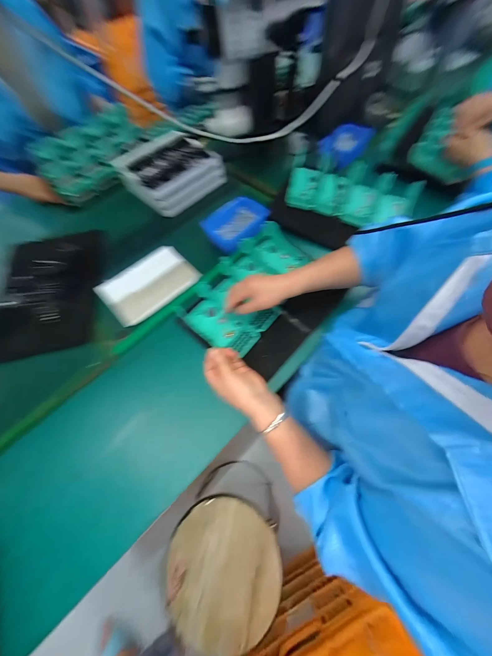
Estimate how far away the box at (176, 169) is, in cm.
64.8
